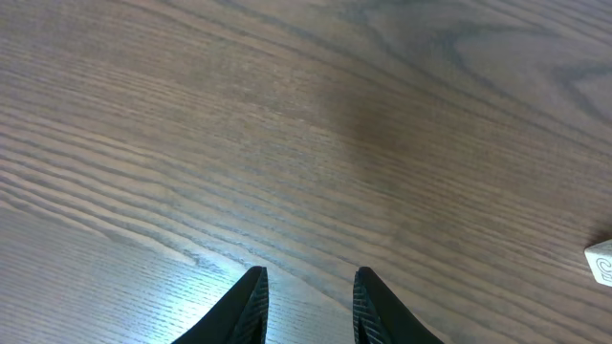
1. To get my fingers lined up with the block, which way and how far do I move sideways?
237 mm to the right
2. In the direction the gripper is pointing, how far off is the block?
about 127 mm
